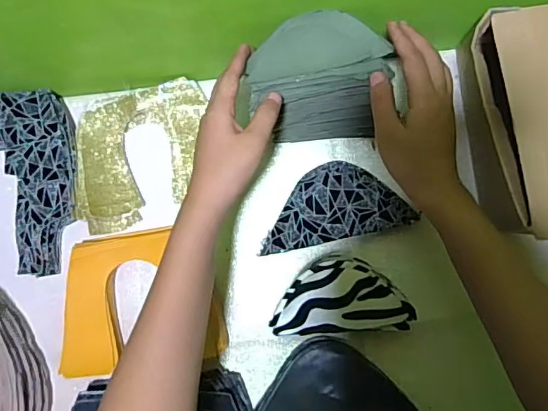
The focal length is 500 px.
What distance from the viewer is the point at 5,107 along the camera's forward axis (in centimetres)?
51.5

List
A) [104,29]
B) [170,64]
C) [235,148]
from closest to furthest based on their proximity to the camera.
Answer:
[235,148] → [104,29] → [170,64]

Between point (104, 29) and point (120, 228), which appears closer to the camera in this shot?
point (104, 29)

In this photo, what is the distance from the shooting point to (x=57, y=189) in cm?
50.9

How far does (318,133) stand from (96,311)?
0.284 metres

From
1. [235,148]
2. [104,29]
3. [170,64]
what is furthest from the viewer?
[170,64]

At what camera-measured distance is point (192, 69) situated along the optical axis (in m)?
0.512

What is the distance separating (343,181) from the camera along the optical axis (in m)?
0.495

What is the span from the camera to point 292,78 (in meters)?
0.420

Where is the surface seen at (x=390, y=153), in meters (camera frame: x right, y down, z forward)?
(0.091, -0.042, 0.382)

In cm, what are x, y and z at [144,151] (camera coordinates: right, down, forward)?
(-13.8, -5.9, 53.1)

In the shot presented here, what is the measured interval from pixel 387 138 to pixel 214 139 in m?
0.135

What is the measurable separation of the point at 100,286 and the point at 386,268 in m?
0.289

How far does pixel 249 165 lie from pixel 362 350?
22.8 centimetres

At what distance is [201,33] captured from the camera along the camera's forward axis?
1.442 ft

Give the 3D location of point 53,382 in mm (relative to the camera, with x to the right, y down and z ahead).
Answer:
(-225, 178, 524)

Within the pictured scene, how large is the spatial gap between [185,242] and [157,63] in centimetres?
21.5

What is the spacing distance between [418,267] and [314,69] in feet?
0.737

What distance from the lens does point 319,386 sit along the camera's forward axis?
46.3 centimetres

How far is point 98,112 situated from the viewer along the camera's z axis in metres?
0.526

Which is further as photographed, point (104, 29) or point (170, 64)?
point (170, 64)

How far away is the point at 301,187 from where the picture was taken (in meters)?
0.501
